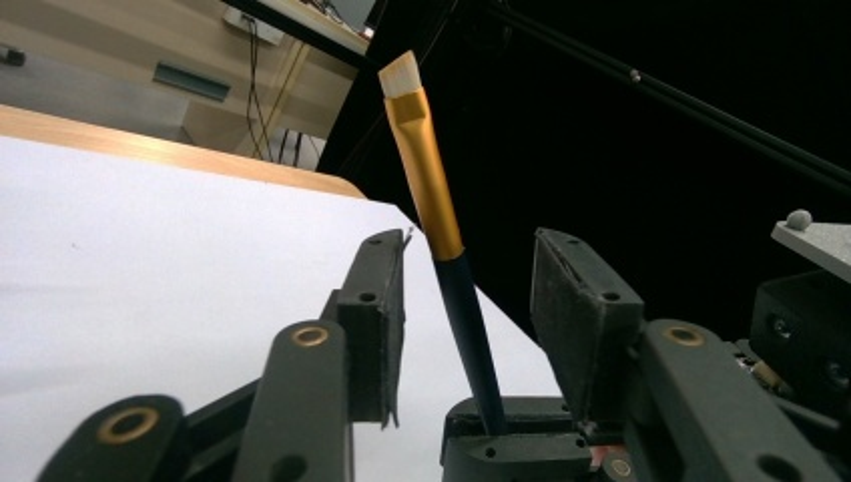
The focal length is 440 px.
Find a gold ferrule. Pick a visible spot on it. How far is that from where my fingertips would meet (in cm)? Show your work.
Where the fingertips would meet: at (463, 270), depth ≈ 11.4 cm
Gold ferrule: at (408, 113), depth ≈ 8.3 cm
Forward = object depth − fingertip depth = 8.3 − 11.4 = -3.1 cm
Right of the fingertips ≈ -1.3 cm
Down from the fingertips ≈ -3.2 cm
Straight-line distance = √(forward² + right² + down²) = √((-3.1)² + (-1.3)² + (-3.2)²) = 4.6 cm
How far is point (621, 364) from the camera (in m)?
0.076
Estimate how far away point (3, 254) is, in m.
0.221
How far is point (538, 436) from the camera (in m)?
0.126
